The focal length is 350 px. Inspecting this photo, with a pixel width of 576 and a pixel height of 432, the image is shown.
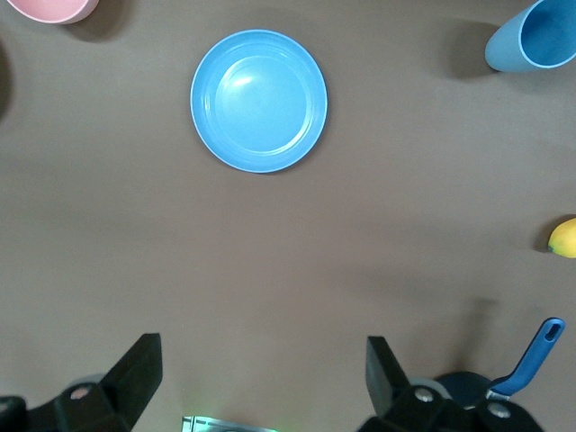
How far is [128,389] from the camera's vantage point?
118 mm

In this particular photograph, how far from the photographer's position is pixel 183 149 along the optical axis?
0.55 metres

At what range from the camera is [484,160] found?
535 mm

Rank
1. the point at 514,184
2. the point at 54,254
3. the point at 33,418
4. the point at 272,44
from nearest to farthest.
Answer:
the point at 33,418 < the point at 272,44 < the point at 514,184 < the point at 54,254

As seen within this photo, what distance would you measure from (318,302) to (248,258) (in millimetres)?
143

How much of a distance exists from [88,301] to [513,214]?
2.423 feet

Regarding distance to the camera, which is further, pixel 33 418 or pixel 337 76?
pixel 337 76

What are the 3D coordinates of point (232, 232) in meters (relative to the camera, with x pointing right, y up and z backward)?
(-0.095, -0.025, -0.578)

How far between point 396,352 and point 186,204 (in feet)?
1.47

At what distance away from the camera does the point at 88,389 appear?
0.355 ft

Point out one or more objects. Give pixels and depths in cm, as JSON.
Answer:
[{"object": "blue plate", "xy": [259, 100], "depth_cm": 52.0}]

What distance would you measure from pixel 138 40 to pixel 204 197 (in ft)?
0.82

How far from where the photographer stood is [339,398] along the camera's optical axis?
654mm

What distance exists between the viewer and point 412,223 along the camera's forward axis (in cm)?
56.3

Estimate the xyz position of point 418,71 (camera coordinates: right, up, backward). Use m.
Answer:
(0.188, 0.214, -0.507)

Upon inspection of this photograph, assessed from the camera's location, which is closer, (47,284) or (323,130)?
(323,130)

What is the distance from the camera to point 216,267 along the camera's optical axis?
23.40 inches

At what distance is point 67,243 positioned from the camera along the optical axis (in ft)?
1.95
